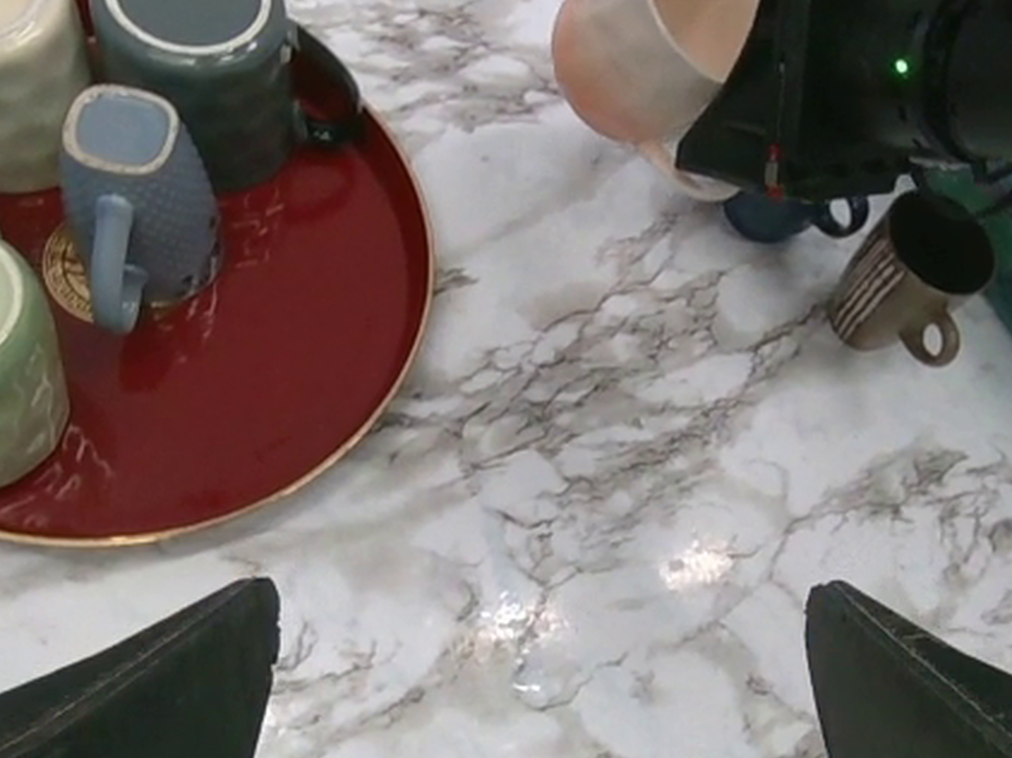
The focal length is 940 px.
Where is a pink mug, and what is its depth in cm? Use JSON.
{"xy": [651, 37], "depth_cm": 39.4}
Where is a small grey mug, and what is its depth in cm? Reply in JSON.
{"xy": [137, 197], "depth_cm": 39.1}
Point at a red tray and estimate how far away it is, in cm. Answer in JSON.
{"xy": [207, 413], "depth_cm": 44.6}
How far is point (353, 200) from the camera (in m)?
0.505
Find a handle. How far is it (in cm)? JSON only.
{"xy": [118, 284], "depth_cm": 39.9}
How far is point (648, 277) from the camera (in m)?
0.544
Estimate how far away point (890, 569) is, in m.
0.522
